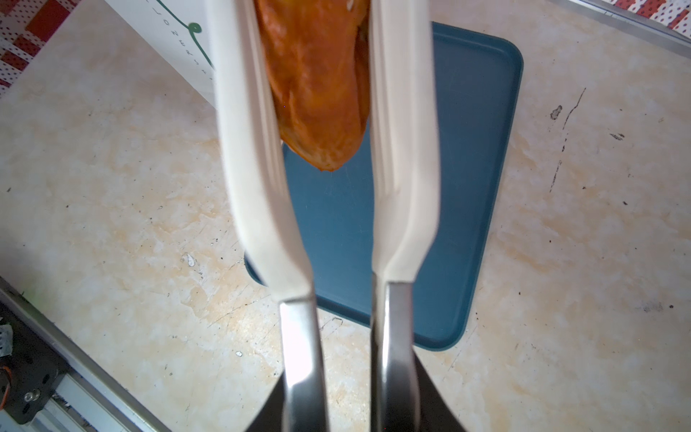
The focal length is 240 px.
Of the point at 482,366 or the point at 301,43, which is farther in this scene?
the point at 482,366

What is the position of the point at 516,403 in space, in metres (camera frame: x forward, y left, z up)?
(0.260, -0.178, -0.194)

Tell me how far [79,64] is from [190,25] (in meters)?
0.357

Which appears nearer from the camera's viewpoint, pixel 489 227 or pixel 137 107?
pixel 489 227

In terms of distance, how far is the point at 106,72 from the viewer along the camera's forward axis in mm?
374

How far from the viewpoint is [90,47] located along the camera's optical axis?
38.4 cm

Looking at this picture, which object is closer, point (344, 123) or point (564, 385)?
point (344, 123)

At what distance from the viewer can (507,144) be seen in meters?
0.296

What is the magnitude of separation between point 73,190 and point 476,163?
550 millimetres

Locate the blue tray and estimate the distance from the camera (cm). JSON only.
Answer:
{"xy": [467, 187], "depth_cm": 29.7}

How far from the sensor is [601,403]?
0.837ft

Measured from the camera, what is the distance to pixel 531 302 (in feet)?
0.906

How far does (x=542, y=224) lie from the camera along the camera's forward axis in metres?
0.290

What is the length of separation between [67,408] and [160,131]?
0.342 metres

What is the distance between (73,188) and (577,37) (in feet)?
2.393

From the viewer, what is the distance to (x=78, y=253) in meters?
0.325

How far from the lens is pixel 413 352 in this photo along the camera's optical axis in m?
0.064

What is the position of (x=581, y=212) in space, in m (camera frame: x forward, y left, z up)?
(0.290, -0.276, -0.002)
